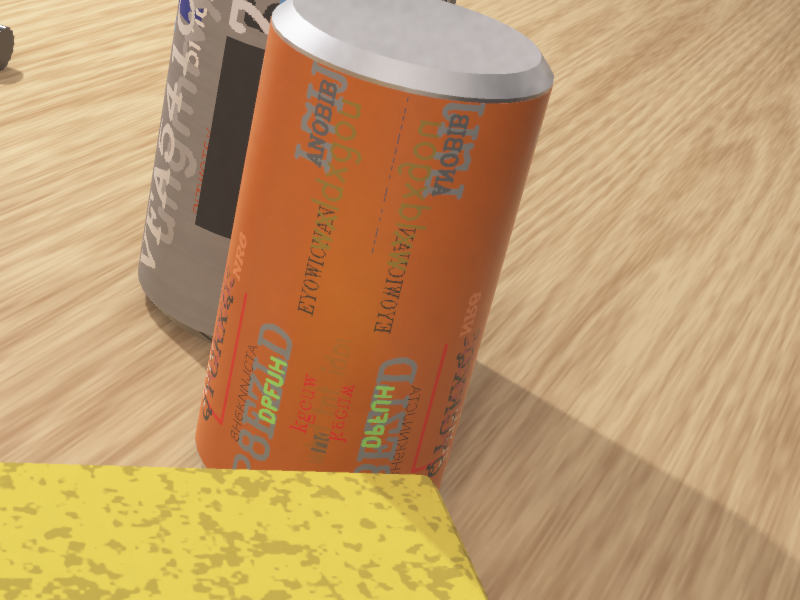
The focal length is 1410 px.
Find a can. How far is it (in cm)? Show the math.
Position in the image: (368, 235)
Edge pixels: (235, 218), (501, 266)
Size in the image = sqrt((501 - 235)^2 + (266 - 218)^2) = 270 px
Physical size: about 6.3 cm
Distance from the camera = focal length * physical size / size in the image = 1410 * 6.3 / 270 = 32.9 cm
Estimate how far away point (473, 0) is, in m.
0.855
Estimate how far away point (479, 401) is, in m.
0.425
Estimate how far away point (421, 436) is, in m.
0.341
